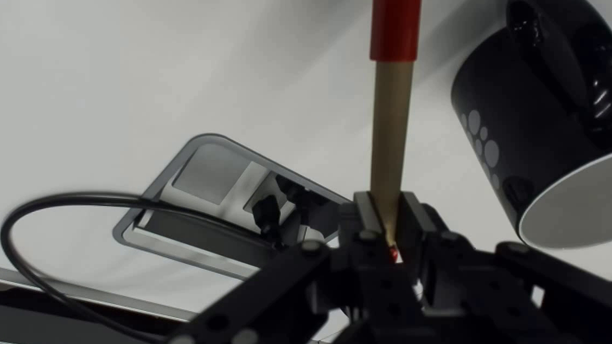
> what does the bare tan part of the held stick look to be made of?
Wood, by the look of it
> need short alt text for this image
A robot gripper holds a red and tan stick above a white table, near a black mug and a cable outlet.
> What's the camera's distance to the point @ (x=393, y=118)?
About 14.8 cm
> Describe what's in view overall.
A black gripper is holding a light wooden stick with a red section over a white surface. To the right a black mug with pale paw-like spots lies on its side, and to the left there's a grey-rimmed recessed panel with a black cable plugged in.
